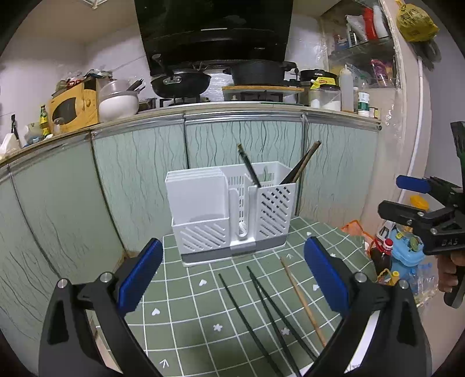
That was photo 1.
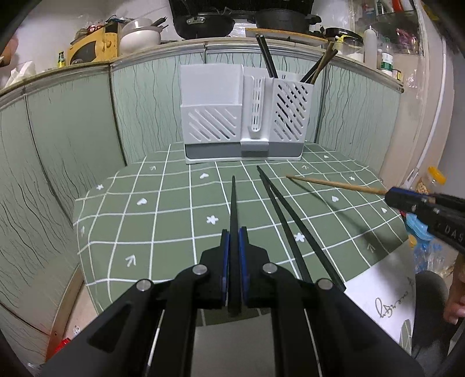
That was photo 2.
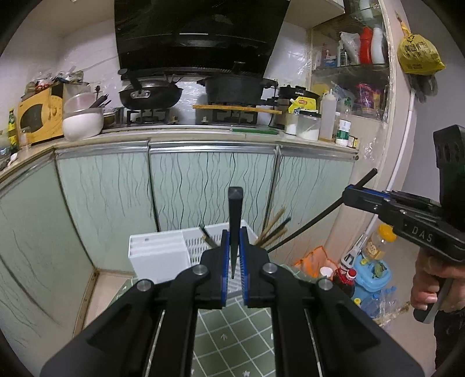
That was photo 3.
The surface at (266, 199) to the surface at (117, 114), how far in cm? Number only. 91.1
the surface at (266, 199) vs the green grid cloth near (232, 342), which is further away surface at (266, 199)
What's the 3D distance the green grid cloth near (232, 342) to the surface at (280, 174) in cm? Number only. 56.3
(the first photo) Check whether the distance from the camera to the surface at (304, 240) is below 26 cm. no
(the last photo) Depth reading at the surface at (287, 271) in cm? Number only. 7.5
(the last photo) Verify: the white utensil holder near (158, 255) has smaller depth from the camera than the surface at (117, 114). yes
